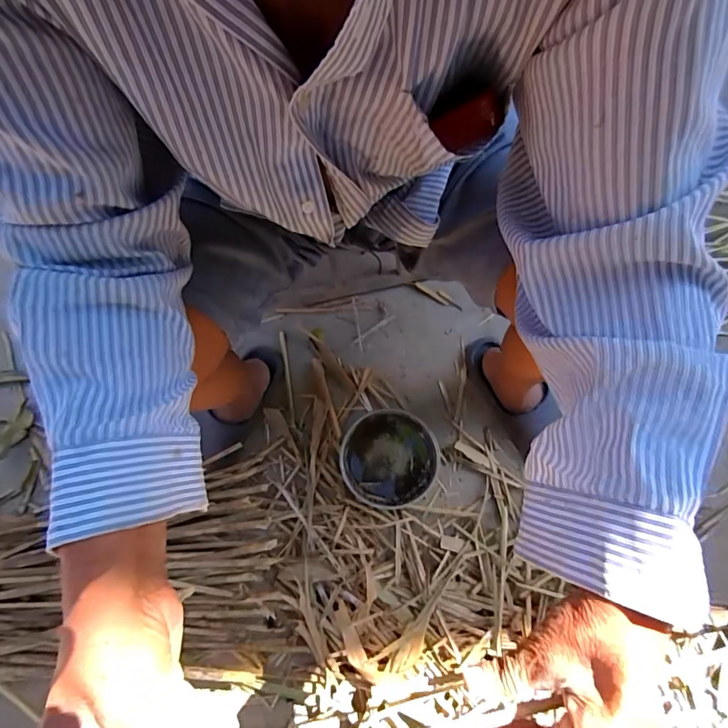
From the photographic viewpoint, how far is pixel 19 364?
84.9 cm

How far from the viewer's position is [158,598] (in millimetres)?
262

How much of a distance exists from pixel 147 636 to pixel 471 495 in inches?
24.82

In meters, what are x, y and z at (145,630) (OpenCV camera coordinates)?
(-0.119, 0.145, 0.238)

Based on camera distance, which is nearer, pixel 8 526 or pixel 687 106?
pixel 687 106

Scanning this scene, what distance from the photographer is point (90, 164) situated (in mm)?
249

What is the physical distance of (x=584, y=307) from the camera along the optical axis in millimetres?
303

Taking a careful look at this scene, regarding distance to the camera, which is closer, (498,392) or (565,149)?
(565,149)

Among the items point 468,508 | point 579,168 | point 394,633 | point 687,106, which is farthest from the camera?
point 468,508

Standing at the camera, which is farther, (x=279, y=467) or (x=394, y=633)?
(x=279, y=467)

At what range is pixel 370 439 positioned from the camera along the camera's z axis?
810 millimetres

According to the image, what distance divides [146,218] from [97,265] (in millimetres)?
50

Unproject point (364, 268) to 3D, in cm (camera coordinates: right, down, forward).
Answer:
(0.2, -19.5, 89.3)

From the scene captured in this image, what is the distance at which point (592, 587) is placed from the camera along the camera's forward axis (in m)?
0.27

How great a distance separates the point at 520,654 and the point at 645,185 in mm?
294

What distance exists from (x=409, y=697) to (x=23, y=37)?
0.83 m

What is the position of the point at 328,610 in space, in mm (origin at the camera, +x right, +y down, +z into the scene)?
(-57, 395, 702)

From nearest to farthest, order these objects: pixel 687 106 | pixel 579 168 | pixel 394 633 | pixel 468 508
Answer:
pixel 687 106, pixel 579 168, pixel 394 633, pixel 468 508

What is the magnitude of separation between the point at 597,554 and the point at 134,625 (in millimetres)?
270

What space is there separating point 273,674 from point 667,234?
2.587 feet

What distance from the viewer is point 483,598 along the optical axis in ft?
2.34

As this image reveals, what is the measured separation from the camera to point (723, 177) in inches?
9.85

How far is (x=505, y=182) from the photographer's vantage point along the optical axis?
13.77 inches
